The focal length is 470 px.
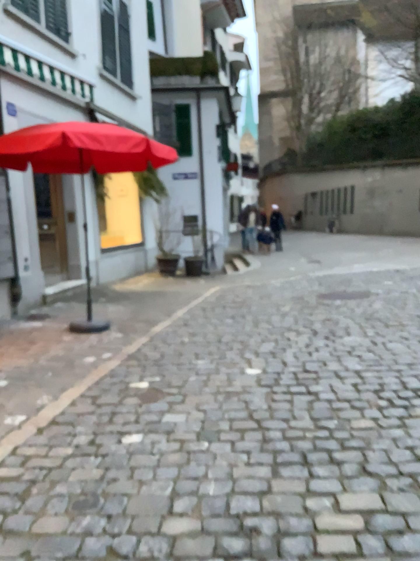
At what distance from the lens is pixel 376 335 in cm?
445

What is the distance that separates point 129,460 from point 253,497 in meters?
0.73

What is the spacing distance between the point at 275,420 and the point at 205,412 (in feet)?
1.50

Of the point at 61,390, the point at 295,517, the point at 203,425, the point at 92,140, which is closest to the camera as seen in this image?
the point at 295,517

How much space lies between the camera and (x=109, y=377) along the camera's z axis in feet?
12.1

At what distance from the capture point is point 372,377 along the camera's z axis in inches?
133

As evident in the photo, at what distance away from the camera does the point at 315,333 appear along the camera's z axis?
4.63 metres

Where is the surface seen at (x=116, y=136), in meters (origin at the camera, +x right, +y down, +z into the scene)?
(-0.87, -1.29, 4.38)

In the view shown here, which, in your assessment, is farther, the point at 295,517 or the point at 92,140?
the point at 92,140

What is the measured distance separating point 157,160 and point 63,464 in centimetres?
299

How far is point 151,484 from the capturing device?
2.22 m

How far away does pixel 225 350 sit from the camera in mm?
4207

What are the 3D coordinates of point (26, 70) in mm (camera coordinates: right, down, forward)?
(-1493, -1665, 3828)

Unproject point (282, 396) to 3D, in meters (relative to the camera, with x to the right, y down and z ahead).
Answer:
(0.49, 0.82, 3.14)

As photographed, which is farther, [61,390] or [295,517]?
[61,390]

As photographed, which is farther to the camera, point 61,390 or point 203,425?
point 61,390

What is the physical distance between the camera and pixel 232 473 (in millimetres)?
2266

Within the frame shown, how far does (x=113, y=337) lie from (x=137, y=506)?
278 cm

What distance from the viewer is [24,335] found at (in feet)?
15.7

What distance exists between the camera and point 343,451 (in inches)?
94.1

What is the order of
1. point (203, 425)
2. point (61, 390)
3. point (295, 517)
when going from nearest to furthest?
point (295, 517)
point (203, 425)
point (61, 390)

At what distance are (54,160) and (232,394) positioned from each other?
258 centimetres

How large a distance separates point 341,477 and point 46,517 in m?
1.33
